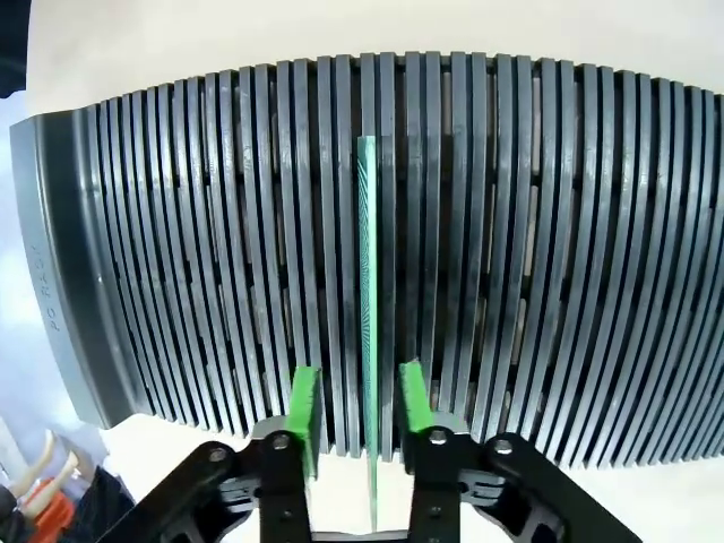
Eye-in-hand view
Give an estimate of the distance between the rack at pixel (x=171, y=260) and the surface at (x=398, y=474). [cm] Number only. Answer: 16.1
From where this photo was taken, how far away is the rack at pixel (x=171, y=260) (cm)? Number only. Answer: 17.7
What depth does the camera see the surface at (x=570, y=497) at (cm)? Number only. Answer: 7.8
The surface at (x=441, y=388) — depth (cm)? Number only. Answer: 17.1
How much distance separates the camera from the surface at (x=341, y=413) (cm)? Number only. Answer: 18.8
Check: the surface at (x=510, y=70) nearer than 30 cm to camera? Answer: yes
